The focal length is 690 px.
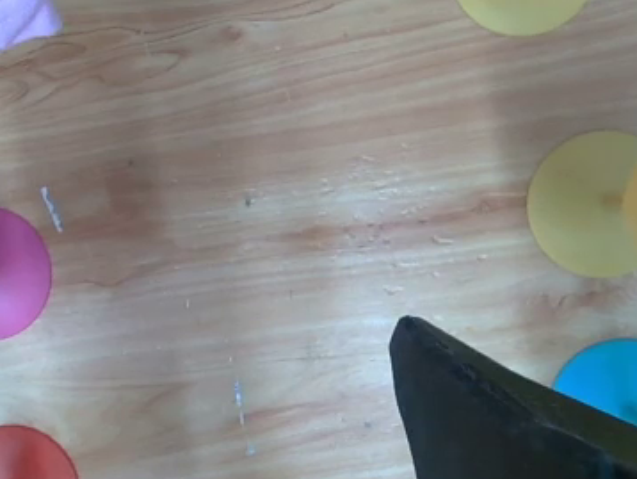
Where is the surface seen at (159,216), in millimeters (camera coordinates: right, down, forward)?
(-86, -13, 367)

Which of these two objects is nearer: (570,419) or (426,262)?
(570,419)

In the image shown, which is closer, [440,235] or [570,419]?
[570,419]

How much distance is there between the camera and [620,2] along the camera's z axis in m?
0.37

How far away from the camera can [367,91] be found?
0.37 m

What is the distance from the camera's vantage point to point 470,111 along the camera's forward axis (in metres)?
0.37

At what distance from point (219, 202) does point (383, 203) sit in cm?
8.6

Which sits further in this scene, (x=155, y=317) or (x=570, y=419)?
(x=155, y=317)

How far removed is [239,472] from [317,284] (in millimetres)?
113

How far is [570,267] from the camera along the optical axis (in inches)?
14.90

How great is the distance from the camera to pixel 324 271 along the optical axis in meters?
0.37

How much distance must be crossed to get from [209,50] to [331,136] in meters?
0.08

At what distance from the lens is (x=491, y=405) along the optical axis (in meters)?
0.10

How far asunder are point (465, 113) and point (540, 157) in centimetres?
4.4

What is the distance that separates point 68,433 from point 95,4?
0.24 metres

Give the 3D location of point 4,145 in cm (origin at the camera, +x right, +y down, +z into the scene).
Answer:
(-17.2, -5.2, 36.0)

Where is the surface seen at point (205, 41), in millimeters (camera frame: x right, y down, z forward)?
(-60, -105, 363)

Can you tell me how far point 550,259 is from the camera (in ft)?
1.24

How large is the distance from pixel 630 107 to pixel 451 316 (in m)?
0.14

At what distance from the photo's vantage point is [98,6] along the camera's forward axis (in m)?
0.36

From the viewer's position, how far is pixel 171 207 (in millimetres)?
367
